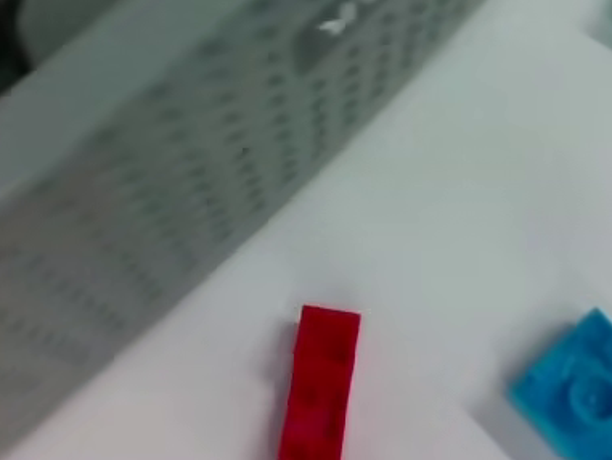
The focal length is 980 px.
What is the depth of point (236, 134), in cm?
18.2
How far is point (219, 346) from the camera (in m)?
0.260
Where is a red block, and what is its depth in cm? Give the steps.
Pixel: (328, 332)
Opposite edges: (289, 405), (346, 414)
Size in pixels = √((346 − 289)² + (414 − 405)²) = 58 px
Real size ≈ 1.5 cm
Distance = focal length × real size / size in pixels = 980 × 1.5 / 58 = 25.3 cm
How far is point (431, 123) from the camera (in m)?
0.279
